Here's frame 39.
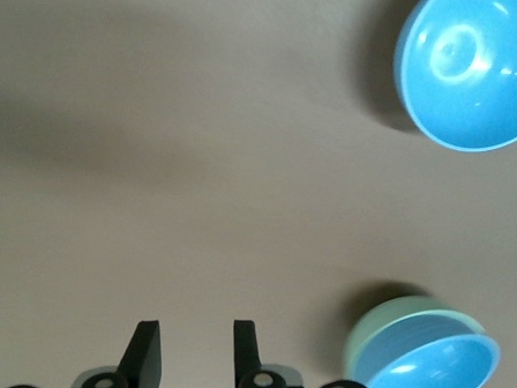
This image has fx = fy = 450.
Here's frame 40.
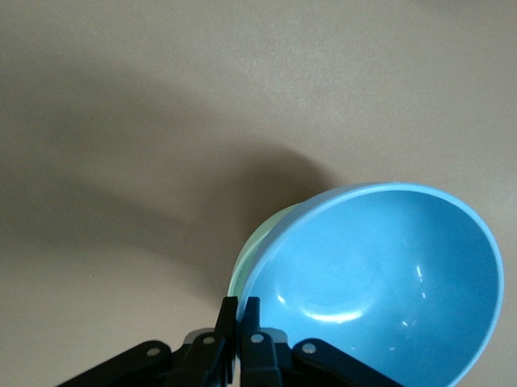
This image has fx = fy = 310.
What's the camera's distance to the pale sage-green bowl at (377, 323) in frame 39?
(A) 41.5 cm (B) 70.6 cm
A

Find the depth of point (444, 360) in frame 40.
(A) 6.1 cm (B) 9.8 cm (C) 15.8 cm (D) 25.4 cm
C

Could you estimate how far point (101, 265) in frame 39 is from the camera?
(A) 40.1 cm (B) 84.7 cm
A

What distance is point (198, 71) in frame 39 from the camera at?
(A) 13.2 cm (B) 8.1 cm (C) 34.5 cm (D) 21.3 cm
C

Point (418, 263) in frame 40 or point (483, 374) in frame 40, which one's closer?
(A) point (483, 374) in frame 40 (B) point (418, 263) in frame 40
B

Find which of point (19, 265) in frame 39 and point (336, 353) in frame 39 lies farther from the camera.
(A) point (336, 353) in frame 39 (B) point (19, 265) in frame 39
A

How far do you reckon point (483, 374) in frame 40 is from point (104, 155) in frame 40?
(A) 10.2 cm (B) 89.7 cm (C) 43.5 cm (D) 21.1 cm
C

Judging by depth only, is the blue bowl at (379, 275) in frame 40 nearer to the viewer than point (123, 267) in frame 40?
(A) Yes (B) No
A

